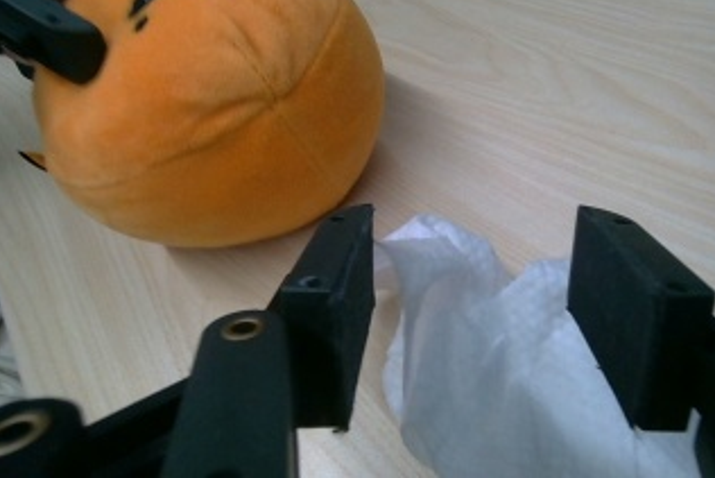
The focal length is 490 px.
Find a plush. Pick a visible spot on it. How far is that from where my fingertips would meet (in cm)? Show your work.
Where the fingertips would meet: pixel (463, 234), depth: about 11.2 cm
Plush: pixel (211, 143), depth: about 14.7 cm
Forward = object depth - fingertip depth = 14.7 - 11.2 = 3.5 cm
Right of the fingertips: about -7.3 cm
Down from the fingertips: about -2.5 cm
Straight-line distance = sqrt(forward^2 + right^2 + down^2) = sqrt(3.5^2 + (-7.3)^2 + (-2.5)^2) = 8.5 cm
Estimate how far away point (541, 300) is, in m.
0.124
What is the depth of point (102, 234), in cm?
23.1
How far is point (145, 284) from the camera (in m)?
0.203
